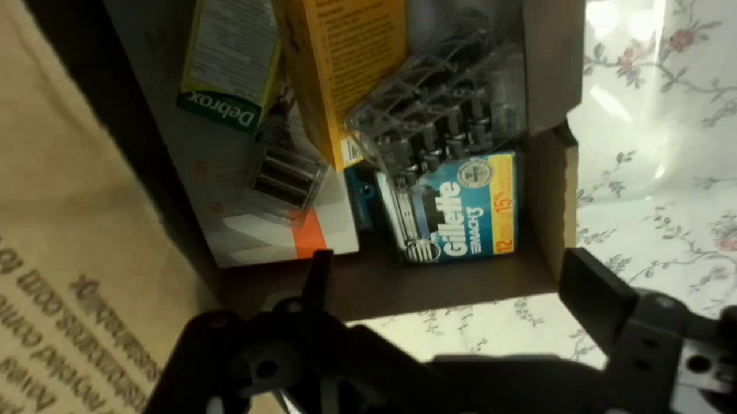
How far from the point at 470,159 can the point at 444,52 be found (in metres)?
0.060

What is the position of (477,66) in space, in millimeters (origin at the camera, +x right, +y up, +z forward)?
(51, 69, 202)

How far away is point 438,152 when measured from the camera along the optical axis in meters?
0.210

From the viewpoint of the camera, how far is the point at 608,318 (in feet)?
0.424

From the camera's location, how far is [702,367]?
114 millimetres

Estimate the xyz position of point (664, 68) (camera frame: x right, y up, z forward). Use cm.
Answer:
(19.1, 9.2, 27.6)

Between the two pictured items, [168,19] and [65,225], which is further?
[168,19]

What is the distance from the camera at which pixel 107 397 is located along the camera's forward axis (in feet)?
0.373

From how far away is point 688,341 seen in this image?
4.37 inches

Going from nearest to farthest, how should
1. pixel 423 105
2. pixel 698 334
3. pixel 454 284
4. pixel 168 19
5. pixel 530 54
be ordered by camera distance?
pixel 698 334 < pixel 530 54 < pixel 423 105 < pixel 168 19 < pixel 454 284

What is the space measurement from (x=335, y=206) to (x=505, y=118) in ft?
0.425

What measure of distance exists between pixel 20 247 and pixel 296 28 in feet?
0.453

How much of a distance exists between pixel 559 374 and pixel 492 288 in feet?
0.601

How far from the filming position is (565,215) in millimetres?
226

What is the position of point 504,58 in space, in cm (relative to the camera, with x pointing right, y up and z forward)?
(6.3, 7.2, 20.2)

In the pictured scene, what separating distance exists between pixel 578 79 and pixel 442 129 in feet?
0.203

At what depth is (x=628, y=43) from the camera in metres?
0.268

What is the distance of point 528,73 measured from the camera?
167 millimetres

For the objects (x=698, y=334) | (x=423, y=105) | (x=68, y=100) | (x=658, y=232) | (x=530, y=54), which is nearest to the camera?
(x=68, y=100)

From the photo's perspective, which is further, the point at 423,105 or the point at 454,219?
the point at 454,219

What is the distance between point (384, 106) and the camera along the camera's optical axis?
0.205 m

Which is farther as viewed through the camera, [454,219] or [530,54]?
[454,219]

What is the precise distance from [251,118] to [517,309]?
0.285 meters
